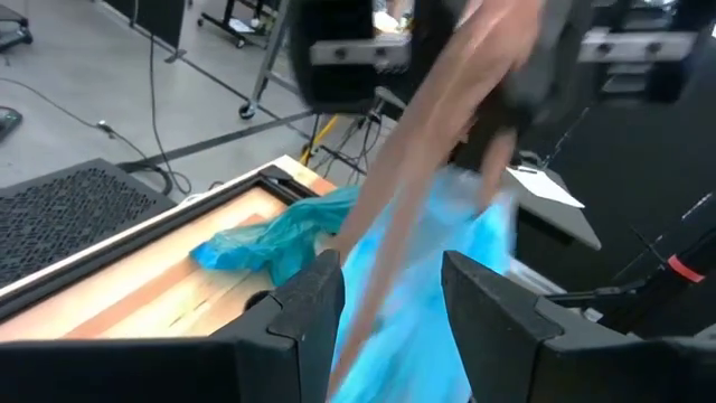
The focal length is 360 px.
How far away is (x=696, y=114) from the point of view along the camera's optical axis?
2.126 meters

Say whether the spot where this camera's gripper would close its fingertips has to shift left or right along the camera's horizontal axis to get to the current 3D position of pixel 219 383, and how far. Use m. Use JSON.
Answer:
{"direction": "left", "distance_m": 0.024}

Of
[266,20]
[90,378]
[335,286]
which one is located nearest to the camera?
[90,378]

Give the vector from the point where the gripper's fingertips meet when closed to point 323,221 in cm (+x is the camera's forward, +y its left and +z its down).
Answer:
(59.9, 8.2, 1.2)

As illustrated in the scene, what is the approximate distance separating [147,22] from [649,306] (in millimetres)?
3810

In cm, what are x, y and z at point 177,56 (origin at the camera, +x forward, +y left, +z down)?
(315.3, 161.1, -130.1)

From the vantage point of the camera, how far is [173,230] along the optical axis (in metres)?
0.596

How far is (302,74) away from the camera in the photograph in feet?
0.604

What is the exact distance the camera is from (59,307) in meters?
0.428

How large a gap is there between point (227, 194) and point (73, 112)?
1.897m

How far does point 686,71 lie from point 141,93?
113.88 inches

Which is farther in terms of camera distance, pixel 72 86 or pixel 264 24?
pixel 264 24

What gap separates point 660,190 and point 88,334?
292.9 centimetres

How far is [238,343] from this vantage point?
38 millimetres

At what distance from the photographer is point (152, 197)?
3.005 feet

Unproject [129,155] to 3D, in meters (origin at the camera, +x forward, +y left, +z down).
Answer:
(1.913, 1.233, -0.265)

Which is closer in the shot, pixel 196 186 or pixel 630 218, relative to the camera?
pixel 196 186

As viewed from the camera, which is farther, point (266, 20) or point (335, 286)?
point (266, 20)

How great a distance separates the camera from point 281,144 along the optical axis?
2.711 metres

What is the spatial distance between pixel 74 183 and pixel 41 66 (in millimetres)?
2022

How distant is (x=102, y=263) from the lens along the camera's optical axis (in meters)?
0.488

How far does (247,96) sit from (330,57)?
3208 millimetres

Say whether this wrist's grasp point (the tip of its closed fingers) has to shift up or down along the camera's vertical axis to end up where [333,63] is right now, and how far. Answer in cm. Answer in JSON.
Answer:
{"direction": "up", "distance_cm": 9.0}

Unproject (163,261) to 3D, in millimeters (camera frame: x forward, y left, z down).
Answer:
(542, 296, 85)

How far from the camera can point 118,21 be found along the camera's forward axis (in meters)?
3.198

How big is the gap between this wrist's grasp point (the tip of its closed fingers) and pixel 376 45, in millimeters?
117

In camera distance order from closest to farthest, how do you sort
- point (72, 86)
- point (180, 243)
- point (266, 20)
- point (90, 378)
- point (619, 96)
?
point (90, 378)
point (619, 96)
point (180, 243)
point (72, 86)
point (266, 20)
